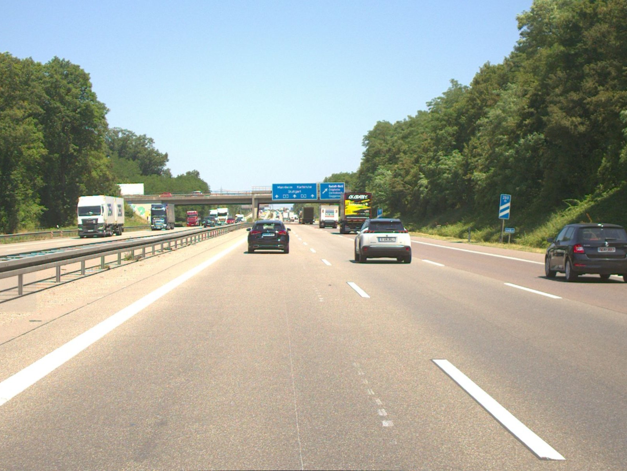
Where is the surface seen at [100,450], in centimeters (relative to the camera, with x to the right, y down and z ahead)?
(-140, 140, 880)

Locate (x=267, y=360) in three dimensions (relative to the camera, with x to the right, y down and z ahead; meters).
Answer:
(-0.50, 1.33, 14.41)

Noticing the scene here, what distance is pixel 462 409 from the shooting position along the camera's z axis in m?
10.8

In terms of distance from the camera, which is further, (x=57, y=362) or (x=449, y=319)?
(x=449, y=319)

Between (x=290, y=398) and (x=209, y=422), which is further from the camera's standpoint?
(x=290, y=398)

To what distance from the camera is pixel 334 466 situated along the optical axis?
8.30m

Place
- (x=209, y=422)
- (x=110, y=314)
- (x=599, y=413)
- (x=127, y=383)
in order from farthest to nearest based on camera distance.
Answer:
1. (x=110, y=314)
2. (x=127, y=383)
3. (x=599, y=413)
4. (x=209, y=422)

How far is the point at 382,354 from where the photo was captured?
15165mm

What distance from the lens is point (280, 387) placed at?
39.9 ft

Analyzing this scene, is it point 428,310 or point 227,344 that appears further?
point 428,310

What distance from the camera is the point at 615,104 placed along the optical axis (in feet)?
224

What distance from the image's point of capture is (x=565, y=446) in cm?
914

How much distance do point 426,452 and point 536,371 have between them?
511 centimetres

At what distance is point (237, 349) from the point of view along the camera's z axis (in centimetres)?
1544

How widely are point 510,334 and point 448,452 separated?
9.23 meters

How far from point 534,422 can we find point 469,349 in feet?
18.2

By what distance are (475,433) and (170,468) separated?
8.41 feet

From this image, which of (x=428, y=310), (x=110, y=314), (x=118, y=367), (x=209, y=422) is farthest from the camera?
(x=428, y=310)

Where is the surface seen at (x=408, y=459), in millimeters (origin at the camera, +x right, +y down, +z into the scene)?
(607, 1417, 8610)

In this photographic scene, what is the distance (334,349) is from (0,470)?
7.81 m

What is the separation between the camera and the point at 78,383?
40.0 feet

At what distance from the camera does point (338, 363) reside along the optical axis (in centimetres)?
1423

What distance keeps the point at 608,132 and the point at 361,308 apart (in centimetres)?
5958
